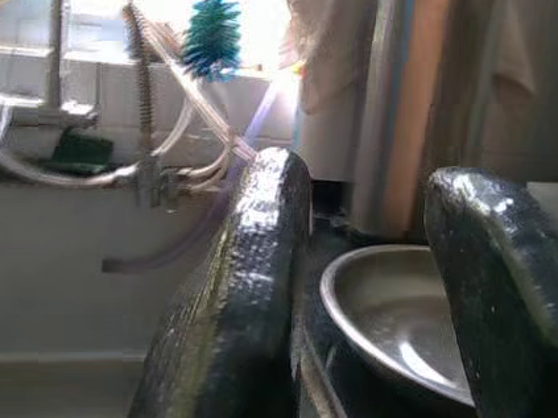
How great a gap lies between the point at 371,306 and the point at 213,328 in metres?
0.29

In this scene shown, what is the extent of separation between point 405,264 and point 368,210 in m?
0.11

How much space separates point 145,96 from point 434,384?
1.201 ft

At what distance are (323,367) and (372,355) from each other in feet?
0.13

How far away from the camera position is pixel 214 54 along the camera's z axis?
19.71 inches

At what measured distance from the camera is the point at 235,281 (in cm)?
6.3

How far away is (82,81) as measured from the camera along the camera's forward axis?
600mm

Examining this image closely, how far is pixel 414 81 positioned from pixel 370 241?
0.493 feet

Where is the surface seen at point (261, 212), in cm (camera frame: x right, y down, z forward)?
(-0.2, 0.0, 7.3)

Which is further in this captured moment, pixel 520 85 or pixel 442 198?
pixel 520 85

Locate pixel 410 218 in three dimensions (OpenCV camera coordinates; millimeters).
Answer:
(119, 8, 476)

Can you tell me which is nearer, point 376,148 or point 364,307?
point 364,307

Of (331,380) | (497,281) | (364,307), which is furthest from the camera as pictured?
(364,307)

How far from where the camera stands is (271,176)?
8.5 centimetres

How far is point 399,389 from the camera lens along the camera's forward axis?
0.882 ft

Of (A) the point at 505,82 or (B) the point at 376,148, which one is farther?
(A) the point at 505,82

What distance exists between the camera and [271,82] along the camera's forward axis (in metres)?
0.66

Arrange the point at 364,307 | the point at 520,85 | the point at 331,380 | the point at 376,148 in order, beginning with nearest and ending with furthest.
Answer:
the point at 331,380 → the point at 364,307 → the point at 376,148 → the point at 520,85

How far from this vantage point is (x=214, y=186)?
590 millimetres

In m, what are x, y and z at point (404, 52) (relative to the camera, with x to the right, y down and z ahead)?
(0.110, -0.138, 0.450)

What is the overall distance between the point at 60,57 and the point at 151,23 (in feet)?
0.44

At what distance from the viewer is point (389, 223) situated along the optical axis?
0.48 meters

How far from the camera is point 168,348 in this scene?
6.1cm
